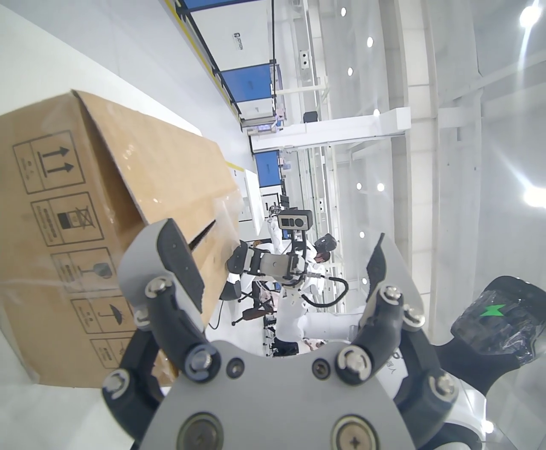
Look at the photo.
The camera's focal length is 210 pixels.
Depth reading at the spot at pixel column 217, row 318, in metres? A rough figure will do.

2.5 meters

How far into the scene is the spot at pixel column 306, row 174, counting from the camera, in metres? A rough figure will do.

6.8 meters

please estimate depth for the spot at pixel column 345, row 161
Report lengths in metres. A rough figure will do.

6.2 meters

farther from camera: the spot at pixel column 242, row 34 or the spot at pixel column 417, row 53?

The spot at pixel column 417, row 53

